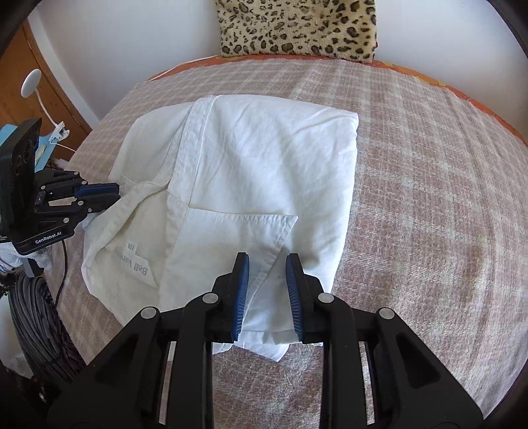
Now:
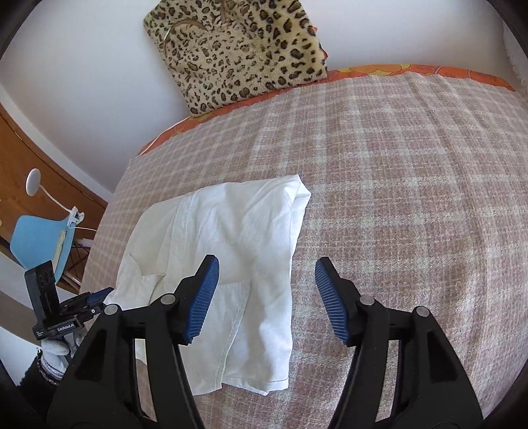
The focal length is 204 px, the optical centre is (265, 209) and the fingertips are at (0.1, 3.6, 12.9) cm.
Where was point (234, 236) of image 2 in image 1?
[277, 155]
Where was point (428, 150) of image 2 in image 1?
[457, 149]
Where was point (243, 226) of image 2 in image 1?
[294, 147]
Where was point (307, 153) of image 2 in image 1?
[352, 109]
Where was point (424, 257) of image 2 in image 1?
[452, 229]
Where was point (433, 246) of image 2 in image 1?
[459, 223]
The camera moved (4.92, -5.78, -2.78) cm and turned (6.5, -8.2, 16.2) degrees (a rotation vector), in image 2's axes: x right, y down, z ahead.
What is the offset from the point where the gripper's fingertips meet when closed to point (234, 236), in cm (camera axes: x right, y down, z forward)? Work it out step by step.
Same point in image 1: (277, 155)
Lens distortion: small
With the camera's turn undone = (277, 155) rotated by (-6.5, 8.2, -16.2) degrees = (293, 173)
Shift in y = 173 − 236 = -63 px
Pixels from centre = 173 − 209 = -36 px
Depth = (focal length × move down − pixels from centre × move ahead) ÷ shift = (204 × (-5.78) − (-36) × (-2.78)) ÷ (-63) = (-1179.12 − 100.08) ÷ (-63) = -1279.2 ÷ (-63) = 20.3 cm
Right of the camera = (x − centre x) × depth ÷ focal length = (234 − 265) × 20.3 ÷ 204 = -3.1 cm
Down from the camera = (y − centre y) × depth ÷ focal length = (236 − 209) × 20.3 ÷ 204 = 2.7 cm
Offset = (right, down, depth) − fingertips = (-3.1, 2.7, 20.3) − (0.1, 3.6, 12.9) = (-3.2, -0.9, 7.4) cm
Would the fingertips close on that exact spot? no
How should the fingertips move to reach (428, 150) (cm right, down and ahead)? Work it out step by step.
Same point in image 1: (457, 149)
Lens distortion: too large to triangulate
Depth by eye ≈ 15.3 cm
Right of the camera ≈ 16.8 cm
Down from the camera ≈ -6.0 cm
Offset = (right, down, depth) − fingertips = (16.8, -6.0, 15.3) − (0.1, 3.6, 12.9) = (16.7, -9.6, 2.4) cm
Would the fingertips close on that exact spot? no
